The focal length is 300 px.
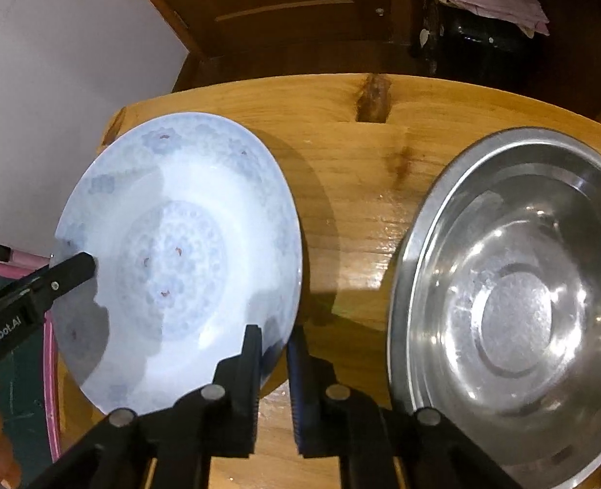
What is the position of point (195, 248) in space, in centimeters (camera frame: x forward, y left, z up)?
(15.6, 5.7, -0.2)

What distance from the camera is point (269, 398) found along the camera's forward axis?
0.441 feet

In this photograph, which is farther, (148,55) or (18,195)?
(148,55)

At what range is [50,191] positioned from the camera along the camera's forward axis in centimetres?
58.4

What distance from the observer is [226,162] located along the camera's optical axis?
150 mm

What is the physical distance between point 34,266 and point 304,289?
45.4 cm

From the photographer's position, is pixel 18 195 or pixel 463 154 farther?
pixel 18 195

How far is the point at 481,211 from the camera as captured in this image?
0.337 feet

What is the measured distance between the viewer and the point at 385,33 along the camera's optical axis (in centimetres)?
90.5

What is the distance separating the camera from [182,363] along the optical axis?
14.4 cm

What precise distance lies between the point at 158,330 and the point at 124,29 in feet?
3.569

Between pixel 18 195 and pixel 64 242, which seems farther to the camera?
pixel 18 195

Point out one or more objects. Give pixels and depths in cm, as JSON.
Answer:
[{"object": "steel bowl", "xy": [520, 311], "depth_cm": 11.1}]

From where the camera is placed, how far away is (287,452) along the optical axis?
0.125m

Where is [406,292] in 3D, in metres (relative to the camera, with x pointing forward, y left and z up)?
(0.088, -0.033, -0.015)

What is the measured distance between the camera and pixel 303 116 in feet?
0.544

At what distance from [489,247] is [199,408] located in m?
0.125

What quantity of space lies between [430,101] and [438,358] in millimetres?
139
